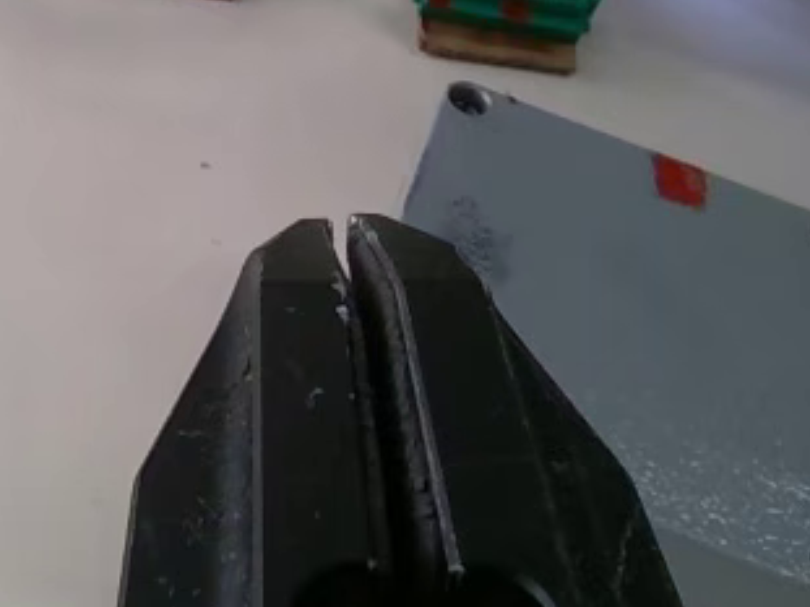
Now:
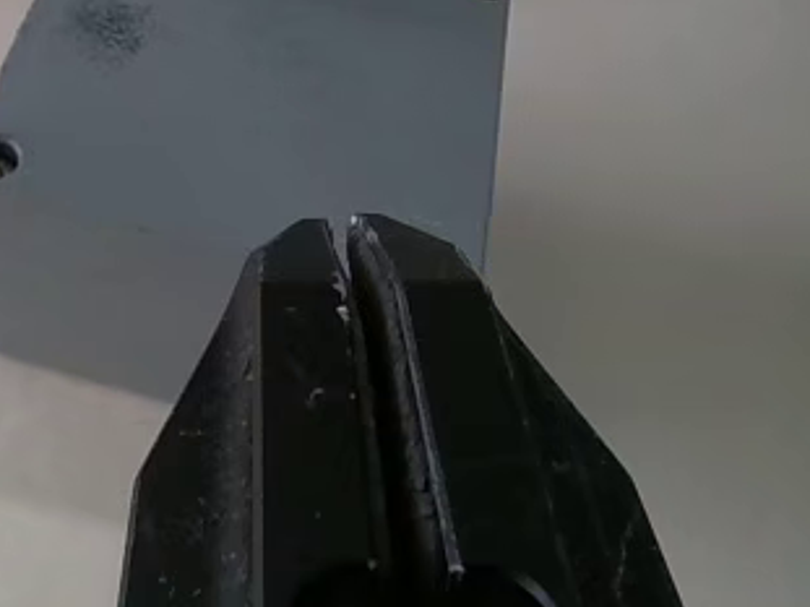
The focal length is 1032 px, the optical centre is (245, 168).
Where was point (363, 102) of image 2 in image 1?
[723, 355]
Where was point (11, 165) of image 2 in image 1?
hidden
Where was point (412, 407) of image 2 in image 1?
on the gripper
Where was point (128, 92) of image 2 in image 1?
hidden
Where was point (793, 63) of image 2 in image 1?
out of view
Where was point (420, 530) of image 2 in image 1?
on the gripper
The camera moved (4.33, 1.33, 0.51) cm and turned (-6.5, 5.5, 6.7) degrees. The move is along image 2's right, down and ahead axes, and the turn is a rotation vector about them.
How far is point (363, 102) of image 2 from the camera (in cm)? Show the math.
Same point in image 1: (723, 355)
Lens distortion: small
Corrected for the turn = (723, 355) rotated by (6.5, -5.5, -6.7) degrees = (614, 183)
Disparity in x = 614 - 363 = 251 px
Pixels from centre = 614 - 245 = 369 px
Depth = (focal length * move right - pixels from centre * move ahead) / disparity = (1032 * 4.33 - 369 * 0.51) / 251 = (4468.56 - 188.19) / 251 = 4280.37 / 251 = 17.1 cm
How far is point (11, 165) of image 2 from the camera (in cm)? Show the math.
Same point in image 1: hidden, so can't triangulate
Depth by eye ~ 15.2 cm
